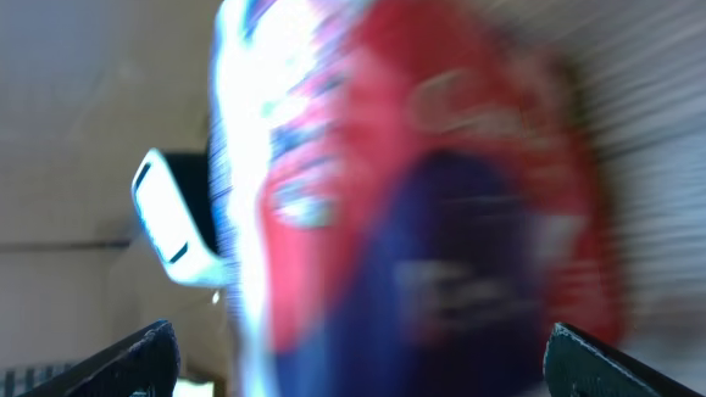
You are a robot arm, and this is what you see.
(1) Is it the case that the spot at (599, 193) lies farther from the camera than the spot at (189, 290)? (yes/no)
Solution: no
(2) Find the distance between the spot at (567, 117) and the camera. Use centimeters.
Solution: It's 16.2 cm away.
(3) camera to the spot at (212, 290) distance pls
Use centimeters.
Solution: The depth is 45.4 cm.
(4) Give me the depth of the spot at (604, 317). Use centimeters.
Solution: The spot at (604, 317) sits about 14.2 cm away.
